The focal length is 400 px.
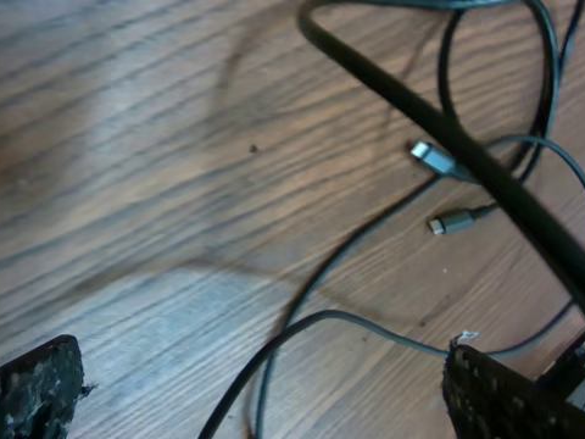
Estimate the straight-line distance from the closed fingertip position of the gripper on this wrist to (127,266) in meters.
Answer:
0.077

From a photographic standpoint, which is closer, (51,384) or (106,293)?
(51,384)

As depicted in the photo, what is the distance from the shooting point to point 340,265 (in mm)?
209

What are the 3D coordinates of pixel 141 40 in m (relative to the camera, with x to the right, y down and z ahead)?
(-0.049, -0.058, 0.126)

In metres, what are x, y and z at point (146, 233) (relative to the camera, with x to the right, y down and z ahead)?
(-0.055, 0.005, 0.146)

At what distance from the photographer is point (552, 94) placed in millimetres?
266

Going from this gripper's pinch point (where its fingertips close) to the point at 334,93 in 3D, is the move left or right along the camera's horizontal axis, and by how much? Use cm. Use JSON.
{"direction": "right", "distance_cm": 2.5}

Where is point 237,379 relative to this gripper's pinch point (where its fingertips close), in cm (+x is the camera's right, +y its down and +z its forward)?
(-2.1, 4.5, 9.9)

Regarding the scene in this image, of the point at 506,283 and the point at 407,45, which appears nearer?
the point at 407,45

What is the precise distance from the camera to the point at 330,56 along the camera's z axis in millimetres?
164

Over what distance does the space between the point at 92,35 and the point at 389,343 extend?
0.753 feet

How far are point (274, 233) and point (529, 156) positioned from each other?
0.667 feet

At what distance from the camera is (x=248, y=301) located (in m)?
0.183

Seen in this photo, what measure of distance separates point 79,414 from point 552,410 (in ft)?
0.530

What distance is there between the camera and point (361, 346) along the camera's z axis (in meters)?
0.241

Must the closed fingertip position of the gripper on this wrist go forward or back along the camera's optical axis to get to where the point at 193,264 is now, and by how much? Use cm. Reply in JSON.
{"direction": "forward", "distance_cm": 6.6}

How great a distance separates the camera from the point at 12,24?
106 mm

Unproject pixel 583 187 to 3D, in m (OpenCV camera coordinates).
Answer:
(0.239, -0.027, 0.338)

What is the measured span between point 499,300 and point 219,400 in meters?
0.237

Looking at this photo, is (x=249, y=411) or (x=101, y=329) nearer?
(x=101, y=329)

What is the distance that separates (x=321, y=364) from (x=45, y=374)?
0.556 feet

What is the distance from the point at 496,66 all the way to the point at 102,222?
8.78 inches

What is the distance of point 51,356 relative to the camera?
79 millimetres

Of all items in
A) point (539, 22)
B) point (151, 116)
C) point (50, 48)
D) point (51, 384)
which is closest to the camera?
point (51, 384)

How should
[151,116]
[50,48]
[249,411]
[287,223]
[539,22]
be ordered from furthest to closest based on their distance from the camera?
[539,22], [249,411], [287,223], [151,116], [50,48]

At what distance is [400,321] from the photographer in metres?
0.255

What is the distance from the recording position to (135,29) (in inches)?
4.87
